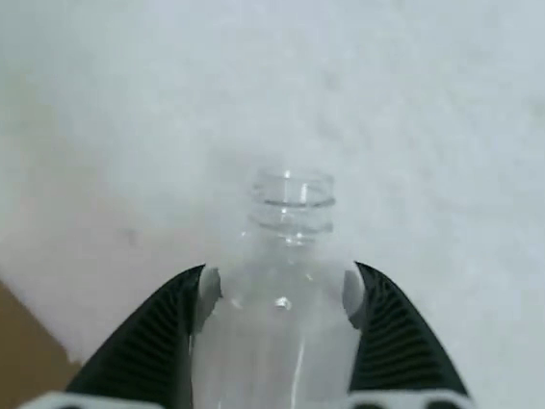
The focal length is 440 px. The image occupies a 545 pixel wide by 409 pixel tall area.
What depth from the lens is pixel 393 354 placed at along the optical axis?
0.307 feet

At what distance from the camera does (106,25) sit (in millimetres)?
126

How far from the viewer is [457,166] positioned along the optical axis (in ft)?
0.40

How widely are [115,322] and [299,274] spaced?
0.236 feet

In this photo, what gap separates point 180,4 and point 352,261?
0.09m

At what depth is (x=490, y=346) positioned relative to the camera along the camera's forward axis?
13.7cm

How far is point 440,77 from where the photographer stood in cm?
11.7

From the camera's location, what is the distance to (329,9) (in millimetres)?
117

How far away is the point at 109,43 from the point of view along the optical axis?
0.13 metres

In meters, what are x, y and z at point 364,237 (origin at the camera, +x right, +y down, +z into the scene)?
(0.028, 0.010, 0.133)

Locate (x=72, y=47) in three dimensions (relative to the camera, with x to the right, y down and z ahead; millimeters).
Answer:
(-60, -47, 130)

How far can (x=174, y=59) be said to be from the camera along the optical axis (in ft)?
0.41

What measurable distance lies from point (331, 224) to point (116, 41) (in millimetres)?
83

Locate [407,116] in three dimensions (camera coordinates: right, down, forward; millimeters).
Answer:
(37, -24, 121)

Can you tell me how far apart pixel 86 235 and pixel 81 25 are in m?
0.07

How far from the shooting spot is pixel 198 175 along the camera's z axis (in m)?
0.14

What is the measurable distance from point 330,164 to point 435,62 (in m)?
0.04

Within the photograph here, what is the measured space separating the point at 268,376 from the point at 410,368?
0.217ft
